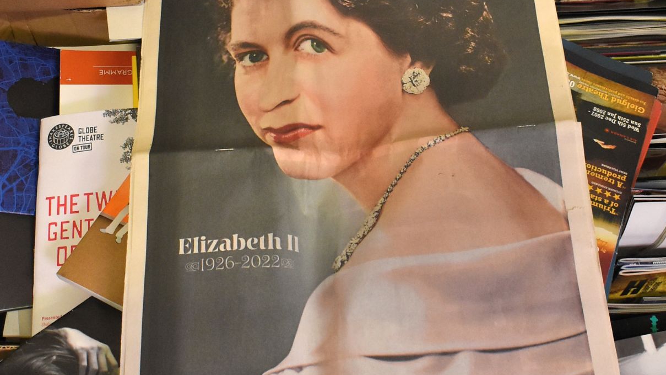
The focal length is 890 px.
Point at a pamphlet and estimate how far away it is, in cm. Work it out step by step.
Location: (73, 196)
Edges: (35, 331), (99, 113)
Apparent span = √((99 - 35)² + (331 - 113)²) = 227 px
True span ≈ 20.3 cm
Distance = focal length · true span / apparent span = 890 · 20.3 / 227 = 79.6 cm
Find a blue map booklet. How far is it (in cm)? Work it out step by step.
Location: (12, 121)
Edges: (1, 210), (20, 43)
Apparent span = √((20 - 1)² + (210 - 43)²) = 168 px
True span ≈ 15.5 cm
Distance = focal length · true span / apparent span = 890 · 15.5 / 168 = 82.1 cm
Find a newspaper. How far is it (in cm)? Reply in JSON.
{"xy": [360, 219], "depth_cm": 71.8}
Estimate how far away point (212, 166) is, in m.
0.742
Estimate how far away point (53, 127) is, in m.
0.820
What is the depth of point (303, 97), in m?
0.755
